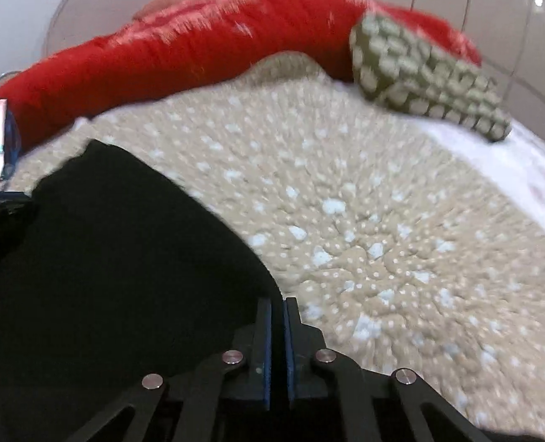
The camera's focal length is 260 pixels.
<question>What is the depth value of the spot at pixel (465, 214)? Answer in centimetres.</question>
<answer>21.0 cm</answer>
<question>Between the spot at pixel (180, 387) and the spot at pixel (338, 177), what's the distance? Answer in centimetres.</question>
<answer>20.6 cm</answer>
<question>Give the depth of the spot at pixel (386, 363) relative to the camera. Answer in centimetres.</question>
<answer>12.3 cm</answer>
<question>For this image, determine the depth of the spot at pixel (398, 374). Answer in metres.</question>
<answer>0.063 m</answer>
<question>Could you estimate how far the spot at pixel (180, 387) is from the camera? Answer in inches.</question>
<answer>2.5 in</answer>
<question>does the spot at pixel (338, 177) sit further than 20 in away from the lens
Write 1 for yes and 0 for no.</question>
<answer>0</answer>
